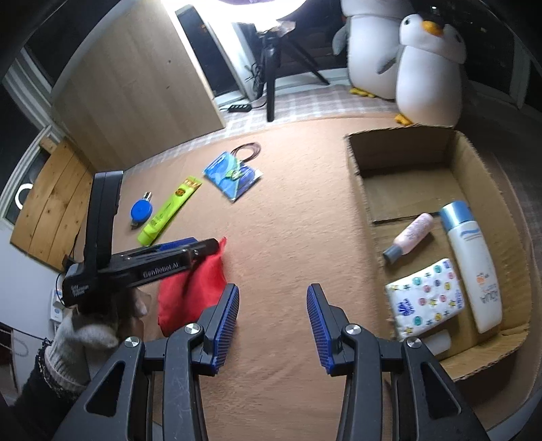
<question>How much more distant from the viewpoint is point (150, 331) than point (431, 324) in mm?</question>
<answer>125 mm</answer>
<question>How much more distant from the viewpoint is the table at (288, 237) than point (320, 309) in mm?</question>
<answer>156 mm</answer>
<question>Looking at this photo, what's the depth of point (308, 189) in mm?</question>
<answer>269 mm</answer>
<question>At what distance from the camera does point (319, 74) appear in mm?</question>
<answer>363 mm</answer>
<question>87 mm — is point (401, 199) closer than that to the camera? (Y/N)</question>
<answer>N</answer>
